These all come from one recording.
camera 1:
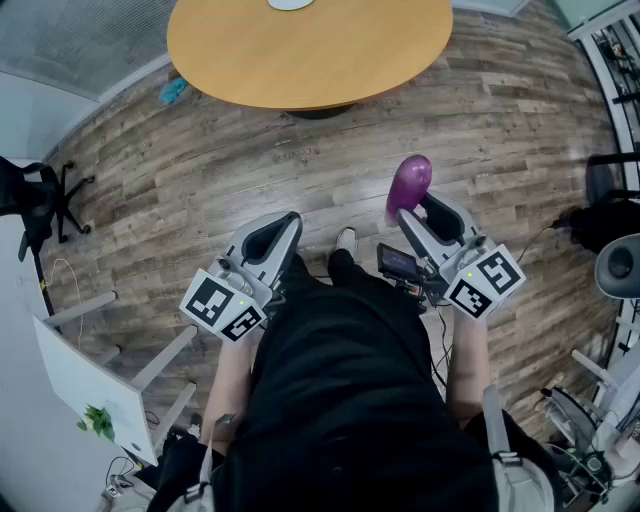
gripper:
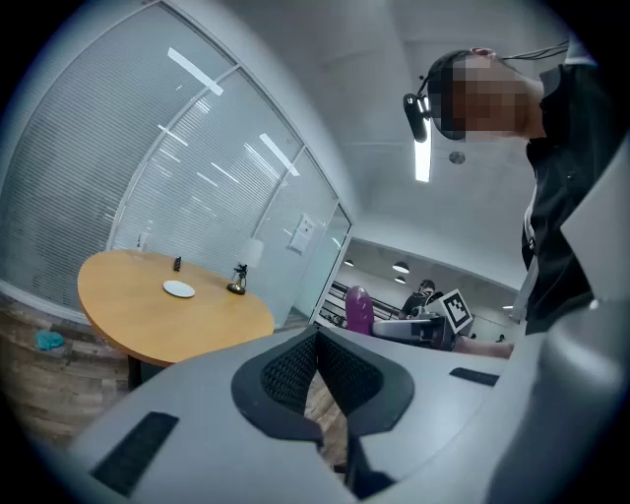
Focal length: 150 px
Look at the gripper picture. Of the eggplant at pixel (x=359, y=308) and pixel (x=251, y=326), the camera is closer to the eggplant at pixel (x=359, y=308).
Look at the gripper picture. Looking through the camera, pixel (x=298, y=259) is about 2.07 metres away.
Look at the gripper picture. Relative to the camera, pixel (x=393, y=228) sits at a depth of 2.77 metres.
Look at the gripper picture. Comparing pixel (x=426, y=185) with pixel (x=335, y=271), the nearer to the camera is pixel (x=426, y=185).
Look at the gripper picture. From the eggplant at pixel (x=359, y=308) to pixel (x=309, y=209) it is 1.87 metres.
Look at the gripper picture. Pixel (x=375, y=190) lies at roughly 2.84 metres from the camera.
